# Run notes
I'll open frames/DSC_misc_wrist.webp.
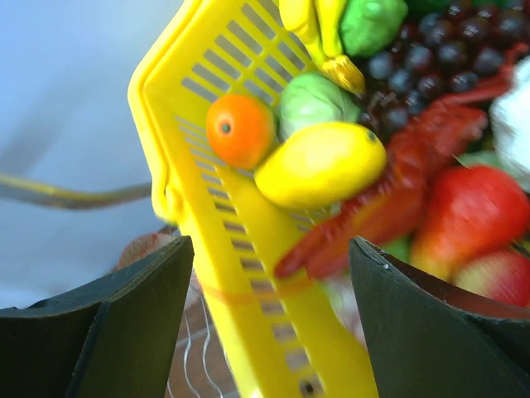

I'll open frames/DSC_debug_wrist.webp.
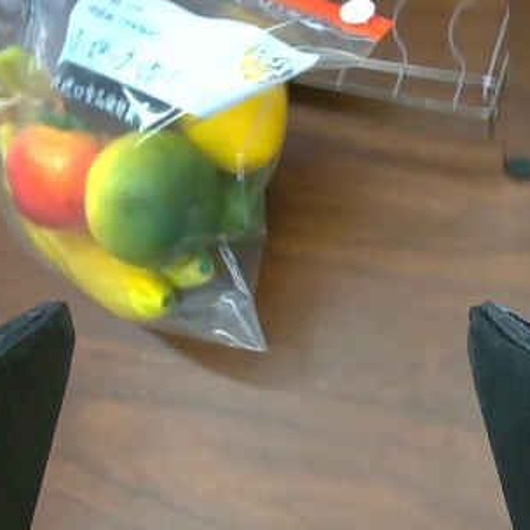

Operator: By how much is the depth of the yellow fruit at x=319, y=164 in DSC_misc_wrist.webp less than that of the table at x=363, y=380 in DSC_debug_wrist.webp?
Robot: 18.4 centimetres
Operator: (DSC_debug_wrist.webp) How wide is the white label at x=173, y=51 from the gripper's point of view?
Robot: about 4.7 centimetres
